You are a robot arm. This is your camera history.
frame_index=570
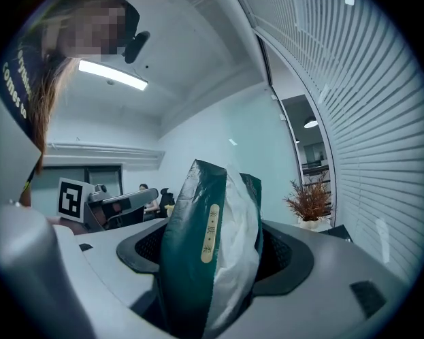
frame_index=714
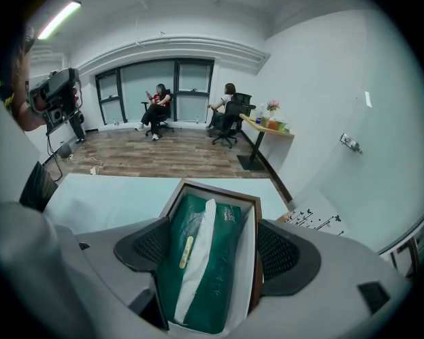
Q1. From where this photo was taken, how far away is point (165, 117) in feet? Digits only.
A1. 6.6

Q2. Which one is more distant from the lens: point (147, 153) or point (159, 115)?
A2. point (159, 115)

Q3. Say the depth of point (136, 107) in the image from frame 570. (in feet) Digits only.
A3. 7.1

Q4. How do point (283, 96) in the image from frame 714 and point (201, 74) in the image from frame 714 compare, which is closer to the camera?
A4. point (283, 96) in the image from frame 714

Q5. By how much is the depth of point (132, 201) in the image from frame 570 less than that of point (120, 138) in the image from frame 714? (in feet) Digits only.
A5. 5.7

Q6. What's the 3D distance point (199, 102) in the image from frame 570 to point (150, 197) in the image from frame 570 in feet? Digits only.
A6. 8.2

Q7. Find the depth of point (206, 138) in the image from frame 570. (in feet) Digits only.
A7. 6.2

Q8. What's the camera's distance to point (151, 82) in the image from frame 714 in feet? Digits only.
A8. 6.3

